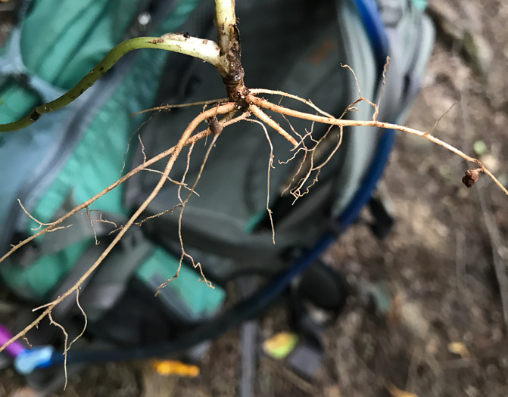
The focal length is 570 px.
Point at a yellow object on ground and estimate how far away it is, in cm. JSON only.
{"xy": [175, 368], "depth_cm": 76.3}
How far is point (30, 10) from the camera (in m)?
0.63
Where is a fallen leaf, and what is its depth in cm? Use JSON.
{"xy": [280, 345], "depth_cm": 80.2}
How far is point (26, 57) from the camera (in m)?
0.63
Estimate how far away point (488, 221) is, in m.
0.89
